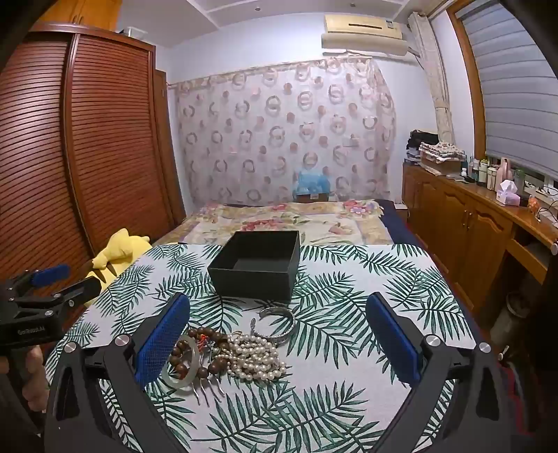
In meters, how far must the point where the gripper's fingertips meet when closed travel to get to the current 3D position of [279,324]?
0.174

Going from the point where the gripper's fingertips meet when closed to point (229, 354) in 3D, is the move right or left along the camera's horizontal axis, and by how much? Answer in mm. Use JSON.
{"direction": "left", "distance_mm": 60}

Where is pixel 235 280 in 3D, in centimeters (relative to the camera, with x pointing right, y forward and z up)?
(-6.4, 31.8, -6.8)

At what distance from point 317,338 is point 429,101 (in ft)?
8.211

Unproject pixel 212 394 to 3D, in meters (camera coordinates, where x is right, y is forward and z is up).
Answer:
(-0.074, 0.186, -0.180)

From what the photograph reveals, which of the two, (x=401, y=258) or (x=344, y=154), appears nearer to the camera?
(x=401, y=258)

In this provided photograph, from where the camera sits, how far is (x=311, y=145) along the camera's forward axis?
2012mm

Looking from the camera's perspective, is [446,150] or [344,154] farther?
[344,154]

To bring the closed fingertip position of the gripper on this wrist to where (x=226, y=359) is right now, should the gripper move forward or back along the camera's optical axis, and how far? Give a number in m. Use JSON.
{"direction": "forward", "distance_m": 0.090}

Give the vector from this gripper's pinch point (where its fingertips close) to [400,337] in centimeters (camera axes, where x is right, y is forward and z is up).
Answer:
(4.8, -6.1, -0.5)

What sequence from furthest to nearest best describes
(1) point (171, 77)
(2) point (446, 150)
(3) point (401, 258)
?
1. (1) point (171, 77)
2. (2) point (446, 150)
3. (3) point (401, 258)

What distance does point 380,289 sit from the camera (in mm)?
310

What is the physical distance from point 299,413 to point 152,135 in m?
1.577

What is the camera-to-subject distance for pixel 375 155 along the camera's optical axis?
1.898 metres

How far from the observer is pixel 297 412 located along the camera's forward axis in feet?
0.536

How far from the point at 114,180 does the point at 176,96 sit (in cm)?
166.3

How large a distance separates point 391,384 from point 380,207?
4.519 ft

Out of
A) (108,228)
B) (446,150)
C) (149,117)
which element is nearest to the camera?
(108,228)

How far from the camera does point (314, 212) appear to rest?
142.5 cm

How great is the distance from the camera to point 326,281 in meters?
0.348

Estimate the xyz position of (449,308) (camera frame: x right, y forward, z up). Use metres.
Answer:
(0.258, 0.234, -0.111)

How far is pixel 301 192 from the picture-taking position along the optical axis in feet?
6.943

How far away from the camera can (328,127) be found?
1.901m

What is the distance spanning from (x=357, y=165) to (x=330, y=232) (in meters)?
1.206

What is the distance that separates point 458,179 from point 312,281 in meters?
1.535

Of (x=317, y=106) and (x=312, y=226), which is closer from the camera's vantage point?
(x=312, y=226)

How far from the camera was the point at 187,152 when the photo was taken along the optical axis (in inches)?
85.68
